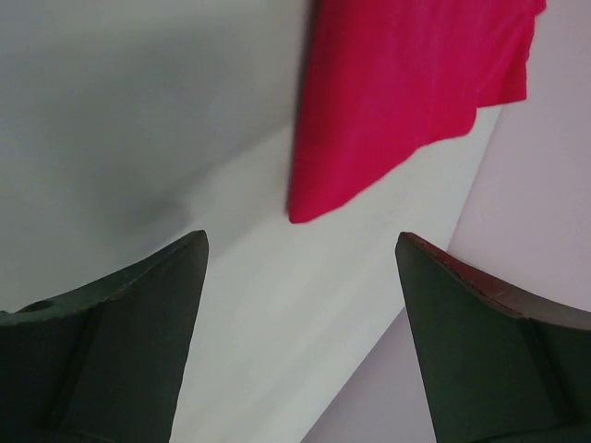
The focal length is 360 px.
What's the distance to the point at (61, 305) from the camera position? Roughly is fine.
about 0.07m
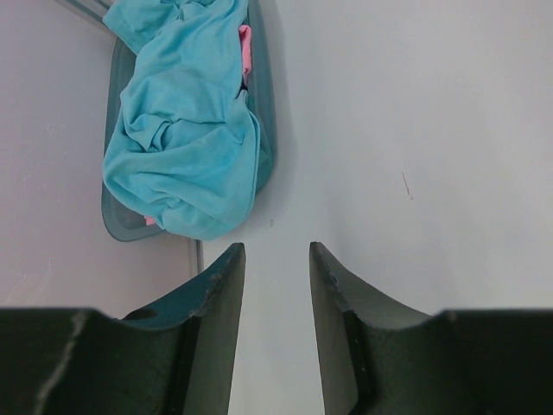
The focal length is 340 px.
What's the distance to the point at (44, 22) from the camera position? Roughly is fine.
about 0.42m
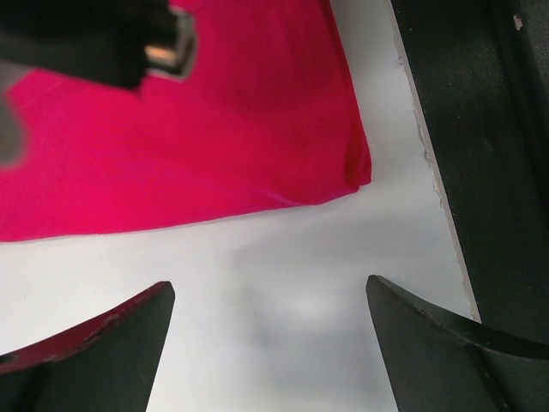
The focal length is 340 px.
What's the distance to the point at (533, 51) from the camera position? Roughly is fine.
about 0.11m
